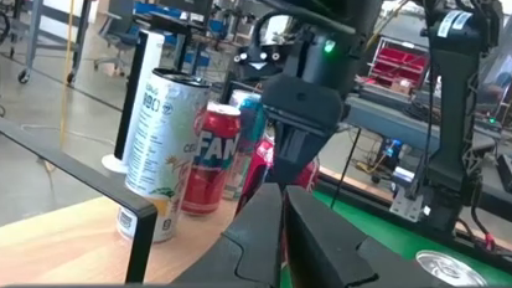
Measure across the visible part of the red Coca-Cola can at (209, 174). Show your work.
Actual size ≈ 12.4 cm
Edges: (199, 213), (228, 106)
Apparent size = √((228 − 199)² + (213 − 106)²) = 111 px
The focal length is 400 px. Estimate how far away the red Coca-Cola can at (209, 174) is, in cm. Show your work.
Depth = focal length × actual size / apparent size = 400 × 12.4 / 111 = 44.7 cm
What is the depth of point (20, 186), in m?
2.12
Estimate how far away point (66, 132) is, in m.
2.85
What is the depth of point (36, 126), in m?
2.78
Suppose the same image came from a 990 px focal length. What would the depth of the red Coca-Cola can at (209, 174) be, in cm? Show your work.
Depth = focal length × actual size / apparent size = 990 × 12.4 / 111 = 110.6 cm
